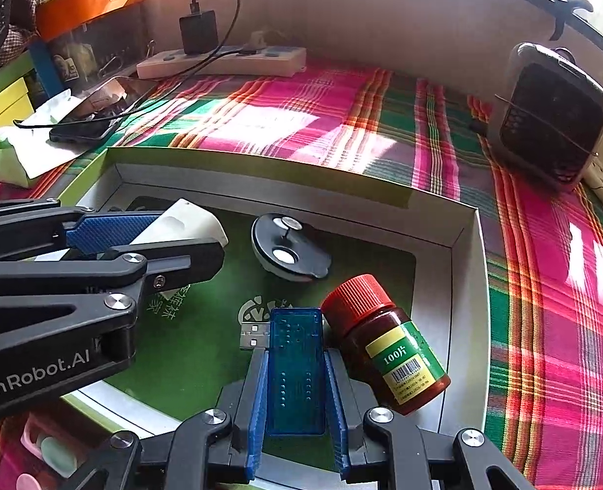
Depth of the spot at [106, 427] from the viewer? 7.2 centimetres.
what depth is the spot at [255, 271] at 15.5 centimetres.
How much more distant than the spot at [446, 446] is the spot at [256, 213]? 12.0 centimetres.
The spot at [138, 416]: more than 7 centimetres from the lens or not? Yes.
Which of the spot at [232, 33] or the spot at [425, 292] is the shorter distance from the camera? The spot at [425, 292].
